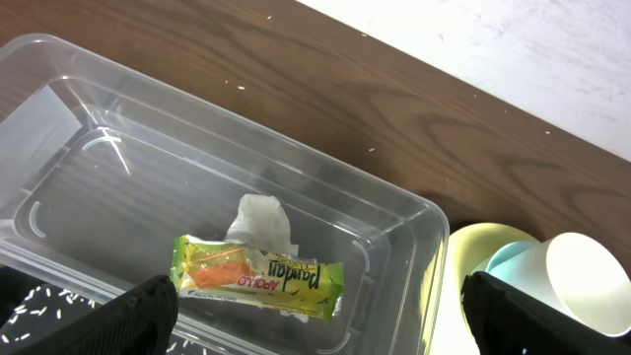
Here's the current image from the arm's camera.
the green-and-orange wrapper width: 1.5 inches
longest side of the green-and-orange wrapper: 5.1 inches
